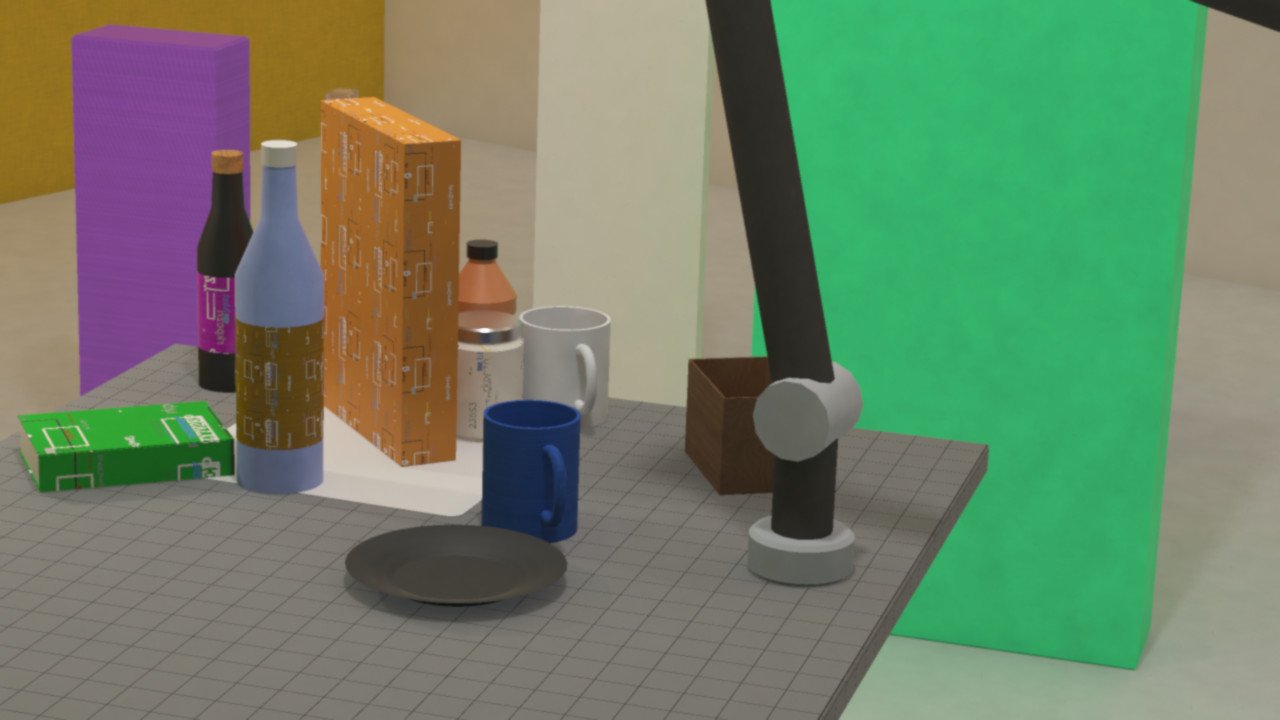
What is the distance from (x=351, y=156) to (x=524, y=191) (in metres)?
3.77

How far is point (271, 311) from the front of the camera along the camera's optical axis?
2300mm

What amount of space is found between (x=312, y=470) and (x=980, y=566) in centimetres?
147.7

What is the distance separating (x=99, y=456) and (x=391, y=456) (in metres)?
0.26

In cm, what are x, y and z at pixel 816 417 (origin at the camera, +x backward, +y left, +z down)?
(-213.4, -13.9, 4.5)

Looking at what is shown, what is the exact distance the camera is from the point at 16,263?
5.45 metres

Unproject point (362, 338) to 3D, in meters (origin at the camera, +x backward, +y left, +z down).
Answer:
(-2.481, 0.254, -0.020)

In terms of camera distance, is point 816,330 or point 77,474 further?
point 77,474

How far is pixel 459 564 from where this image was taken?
2.19m

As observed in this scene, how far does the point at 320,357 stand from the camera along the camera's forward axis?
7.675 ft

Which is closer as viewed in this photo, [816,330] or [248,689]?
[248,689]

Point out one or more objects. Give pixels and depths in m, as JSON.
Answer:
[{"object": "book", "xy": [125, 446], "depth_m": 2.349}]

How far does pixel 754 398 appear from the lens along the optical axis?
236.7 cm

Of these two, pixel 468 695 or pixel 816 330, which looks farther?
pixel 816 330

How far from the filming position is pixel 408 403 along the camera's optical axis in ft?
7.91

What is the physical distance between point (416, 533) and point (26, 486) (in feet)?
1.22

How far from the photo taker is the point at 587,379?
2.50 meters

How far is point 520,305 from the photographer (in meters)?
5.27
